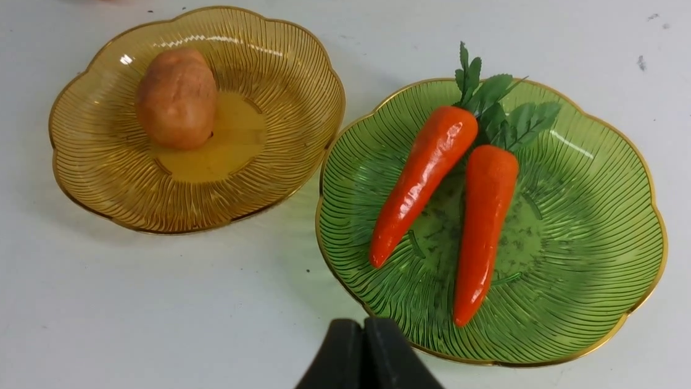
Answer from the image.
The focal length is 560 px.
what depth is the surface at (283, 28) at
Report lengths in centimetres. 54.5 cm
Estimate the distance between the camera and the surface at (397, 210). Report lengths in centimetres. 43.9 cm
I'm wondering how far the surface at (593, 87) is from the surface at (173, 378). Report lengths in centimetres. 45.8 cm
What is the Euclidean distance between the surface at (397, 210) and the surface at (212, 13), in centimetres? 27.4 cm
